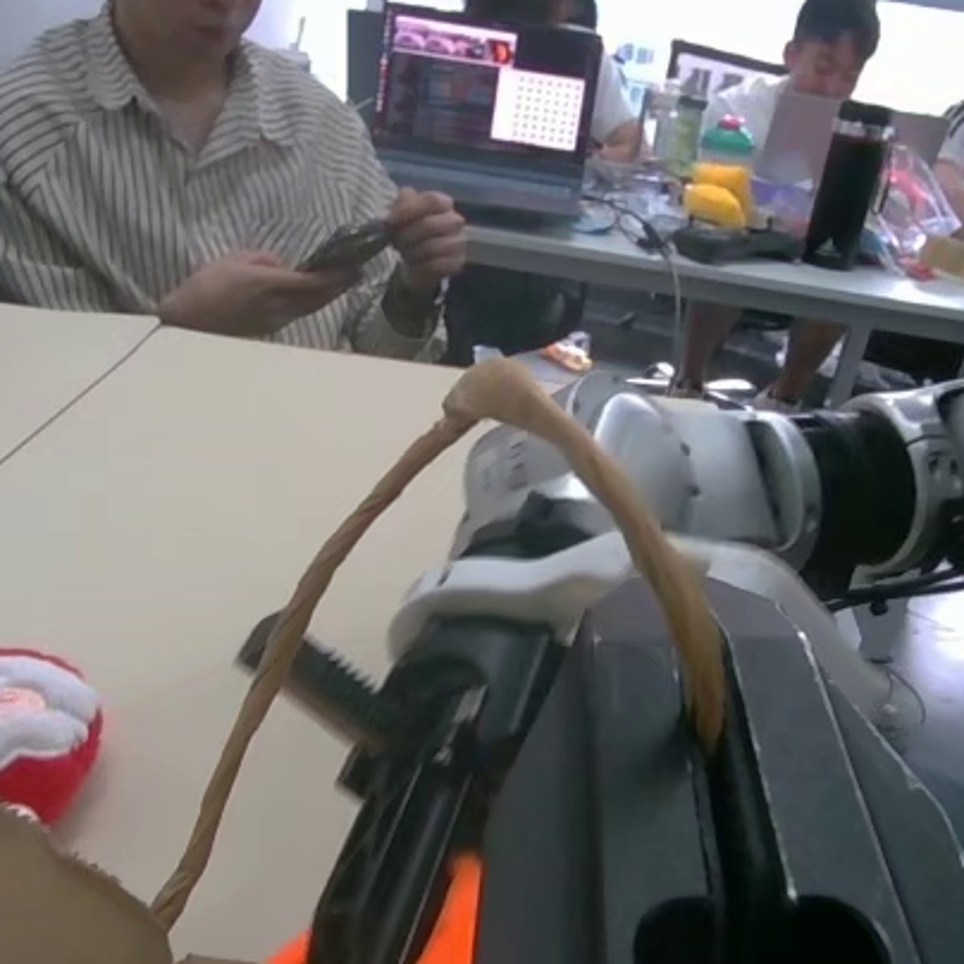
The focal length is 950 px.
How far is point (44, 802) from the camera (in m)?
0.314
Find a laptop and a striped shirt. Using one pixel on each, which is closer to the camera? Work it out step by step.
Laptop: at (483, 113), depth ≈ 120.3 cm
Striped shirt: at (91, 211), depth ≈ 87.5 cm
Compare the depths: 87.5 < 120.3
Closer: striped shirt
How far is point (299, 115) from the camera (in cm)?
93.4
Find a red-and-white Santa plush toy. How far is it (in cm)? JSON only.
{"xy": [1, 717], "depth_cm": 31.5}
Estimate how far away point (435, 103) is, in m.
1.202
